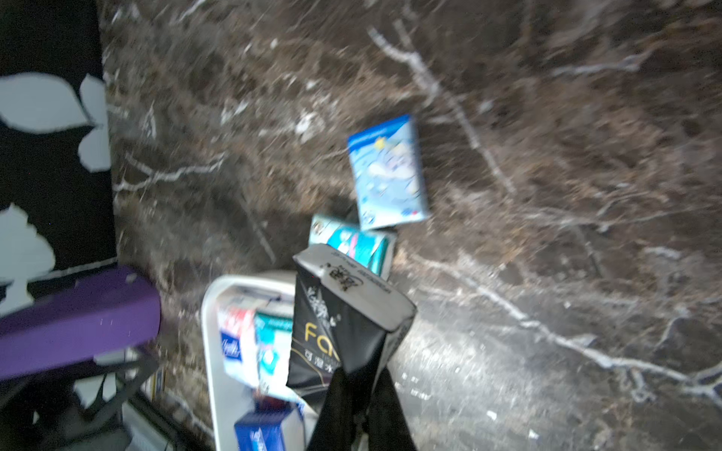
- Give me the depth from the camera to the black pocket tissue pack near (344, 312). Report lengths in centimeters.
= 8.1
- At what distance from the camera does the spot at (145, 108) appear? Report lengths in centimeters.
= 36.4
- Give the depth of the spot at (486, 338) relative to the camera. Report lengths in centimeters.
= 20.3
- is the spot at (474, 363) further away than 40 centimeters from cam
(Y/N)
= N
